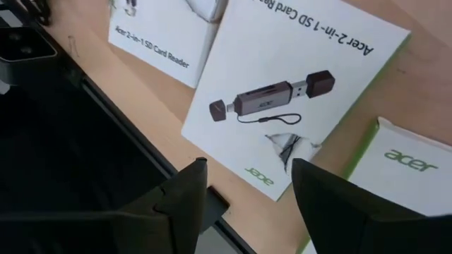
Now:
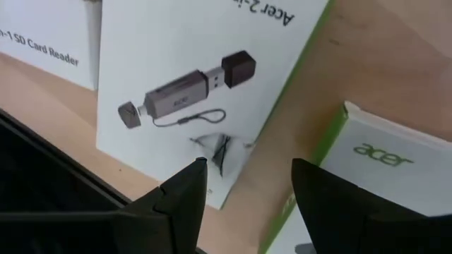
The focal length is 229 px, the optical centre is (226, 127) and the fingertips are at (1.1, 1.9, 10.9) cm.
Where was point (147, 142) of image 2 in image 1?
[227, 134]
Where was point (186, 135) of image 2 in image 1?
[263, 132]
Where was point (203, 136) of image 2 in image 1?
[277, 134]
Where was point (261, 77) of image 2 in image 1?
[337, 93]
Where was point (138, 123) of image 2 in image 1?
[223, 118]
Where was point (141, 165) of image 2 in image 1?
[215, 153]
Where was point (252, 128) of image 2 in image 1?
[322, 132]
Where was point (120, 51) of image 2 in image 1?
[225, 60]
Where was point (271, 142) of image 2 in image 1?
[336, 145]
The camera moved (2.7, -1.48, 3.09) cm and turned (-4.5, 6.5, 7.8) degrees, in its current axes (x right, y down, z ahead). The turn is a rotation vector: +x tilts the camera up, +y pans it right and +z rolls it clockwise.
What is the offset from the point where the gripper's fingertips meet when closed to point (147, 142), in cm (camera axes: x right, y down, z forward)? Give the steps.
Same point in image 1: (227, 134)
Lens distortion: small
Without the rotation = (227, 134) rotated by (4.5, -6.5, -7.8) degrees = (201, 118)
Parallax in x = 201 − 147 = 54 px
Pixels from centre = 201 − 226 = -25 px
Depth = (focal length × move right − pixels from centre × move ahead) / parallax = (229 × 2.7 − (-25) × 3.09) / 54 = (618.3 − (-77.25)) / 54 = 695.55 / 54 = 12.9 cm
Right of the camera = (x − centre x) × depth / focal length = (147 − 226) × 12.9 / 229 = -4.5 cm
Down from the camera = (y − centre y) × depth / focal length = (142 − 127) × 12.9 / 229 = 0.8 cm
Offset = (right, down, depth) − fingertips = (-4.5, 0.8, 12.9) − (1.1, 1.9, 10.9) = (-5.6, -1.1, 2.0) cm
Between the fingers? no
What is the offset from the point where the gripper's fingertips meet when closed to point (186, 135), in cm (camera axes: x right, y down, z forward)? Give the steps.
Same point in image 1: (263, 132)
Lens distortion: small
Without the rotation = (263, 132) rotated by (4.5, -6.5, -7.8) degrees = (236, 111)
Parallax in x = 236 − 186 = 50 px
Pixels from centre = 236 − 226 = 10 px
Depth = (focal length × move right − pixels from centre × move ahead) / parallax = (229 × 2.7 − 10 × 3.09) / 50 = (618.3 − 30.9) / 50 = 587.4 / 50 = 11.7 cm
Right of the camera = (x − centre x) × depth / focal length = (186 − 226) × 11.7 / 229 = -2.0 cm
Down from the camera = (y − centre y) × depth / focal length = (135 − 127) × 11.7 / 229 = 0.4 cm
Offset = (right, down, depth) − fingertips = (-2.0, 0.4, 11.7) − (1.1, 1.9, 10.9) = (-3.1, -1.5, 0.8) cm
Between the fingers? maybe
